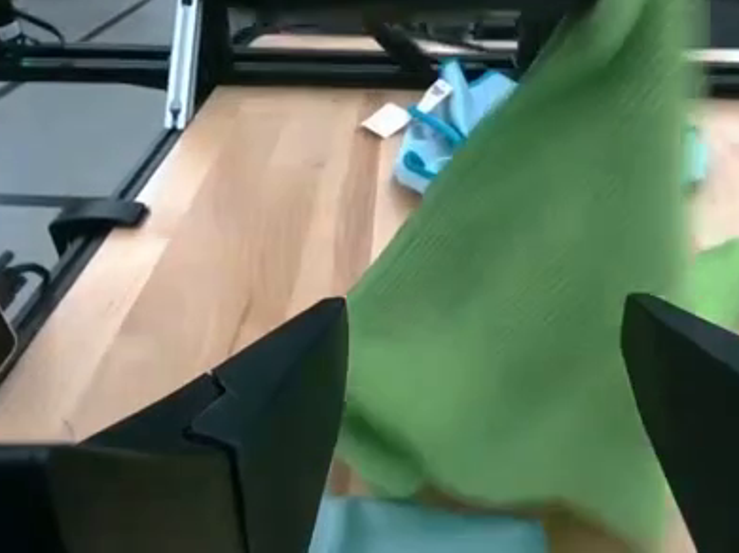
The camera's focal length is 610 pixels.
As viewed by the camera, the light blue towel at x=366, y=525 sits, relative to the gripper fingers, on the left.
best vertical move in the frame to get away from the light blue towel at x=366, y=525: up
